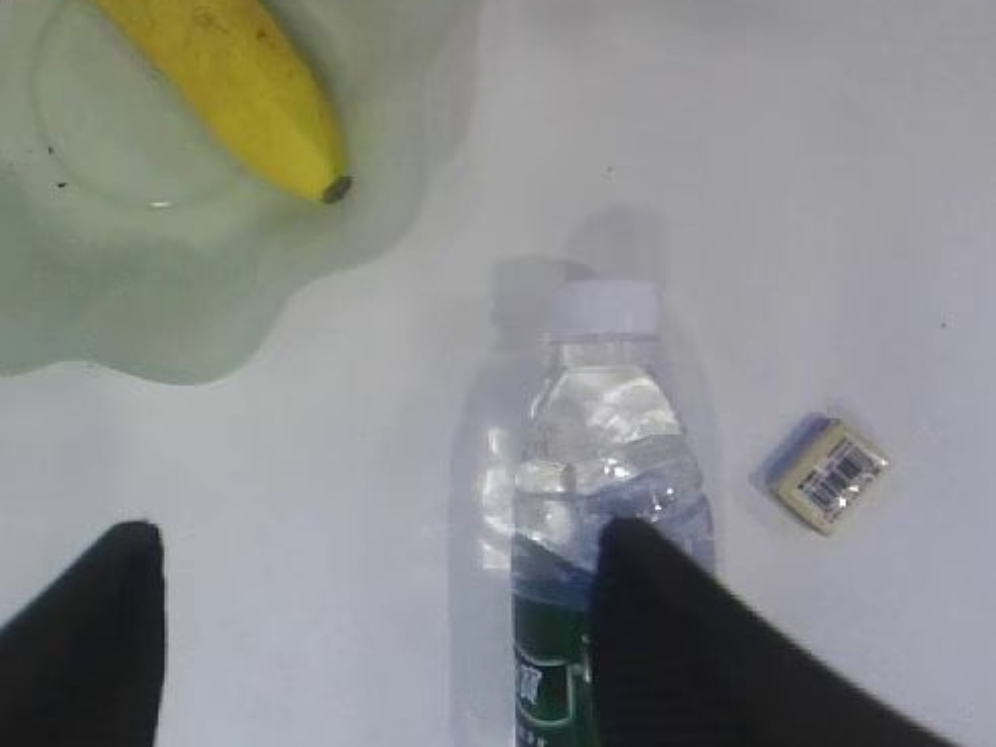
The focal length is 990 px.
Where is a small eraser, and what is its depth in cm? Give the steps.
Position in the image: (832, 463)
Opposite edges: (791, 511), (858, 432)
Size in pixels = sqrt((858 - 791)**2 + (511 - 432)**2) = 104 px
Actual size ~ 3.3 cm
Depth = focal length * actual size / size in pixels = 990 * 3.3 / 104 = 31.4 cm
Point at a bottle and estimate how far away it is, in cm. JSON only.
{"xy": [603, 451], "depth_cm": 29.1}
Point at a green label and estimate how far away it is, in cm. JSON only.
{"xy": [556, 741], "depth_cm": 28.4}
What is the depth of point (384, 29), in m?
0.349
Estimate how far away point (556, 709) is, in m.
0.284
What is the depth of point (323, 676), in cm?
34.2
